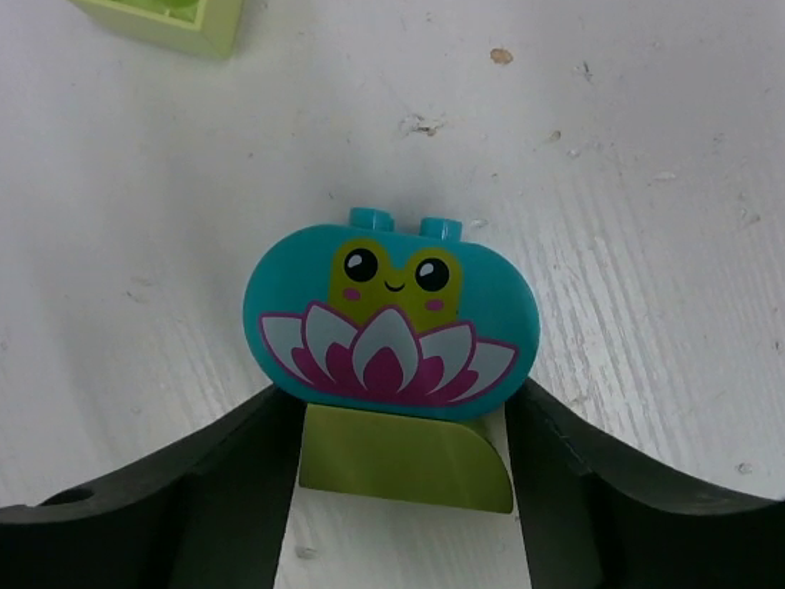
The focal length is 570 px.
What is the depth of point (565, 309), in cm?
15.1
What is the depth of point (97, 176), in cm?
14.6
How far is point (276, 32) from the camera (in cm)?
14.3
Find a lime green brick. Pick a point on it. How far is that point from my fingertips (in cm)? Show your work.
Where the fingertips would meet: pixel (404, 387), depth ≈ 14.9 cm
Lime green brick: pixel (185, 9), depth ≈ 12.6 cm
Ahead = object depth - fingertip depth = 12.6 - 14.9 = -2.3 cm
Right of the fingertips ≈ -4.9 cm
Down from the fingertips ≈ -8.8 cm
Total distance = sqrt(ahead^2 + right^2 + down^2) = sqrt((-2.3)^2 + (-4.9)^2 + (-8.8)^2) = 10.3 cm
